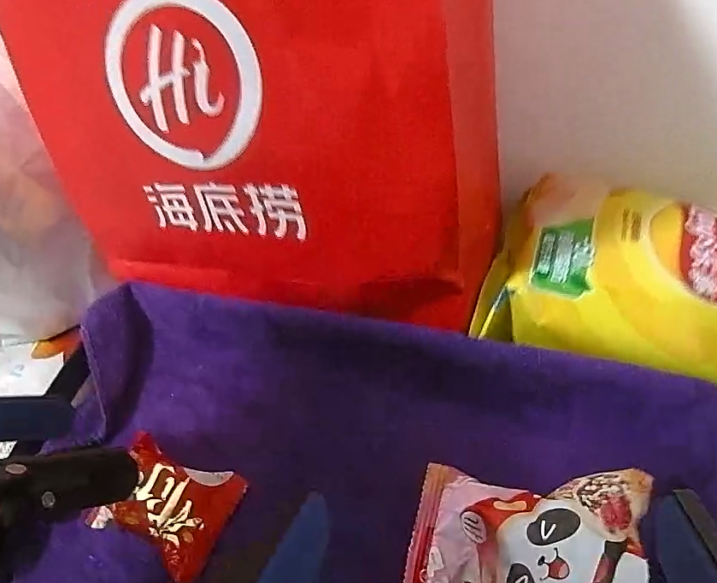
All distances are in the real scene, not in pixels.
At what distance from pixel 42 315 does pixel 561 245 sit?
336 millimetres

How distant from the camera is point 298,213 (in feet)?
0.71

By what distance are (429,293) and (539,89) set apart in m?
0.14

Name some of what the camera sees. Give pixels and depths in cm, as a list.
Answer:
- tall red paper bag [277,58]: 17.1 cm
- yellow chip bag [636,280]: 21.6 cm
- pink panda snack packet [525,567]: 12.7 cm

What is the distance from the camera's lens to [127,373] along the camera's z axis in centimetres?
28.1

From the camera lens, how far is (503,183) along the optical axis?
303mm

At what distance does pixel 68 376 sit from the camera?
267mm

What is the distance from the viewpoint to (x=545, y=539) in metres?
0.13

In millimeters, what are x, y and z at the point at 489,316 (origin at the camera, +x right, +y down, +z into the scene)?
(58, 11, 231)

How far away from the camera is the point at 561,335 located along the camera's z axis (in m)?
0.22

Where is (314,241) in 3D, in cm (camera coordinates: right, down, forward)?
(-1.9, -2.1, 22.5)

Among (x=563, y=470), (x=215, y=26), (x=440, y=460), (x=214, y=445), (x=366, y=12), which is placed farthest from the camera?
(x=214, y=445)

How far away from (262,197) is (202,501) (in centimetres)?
13.0

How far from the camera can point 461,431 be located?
0.22 m

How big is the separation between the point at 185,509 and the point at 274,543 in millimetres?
141

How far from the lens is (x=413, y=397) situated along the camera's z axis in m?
0.23

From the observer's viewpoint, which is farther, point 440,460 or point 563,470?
point 440,460

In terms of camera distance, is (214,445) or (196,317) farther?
(196,317)
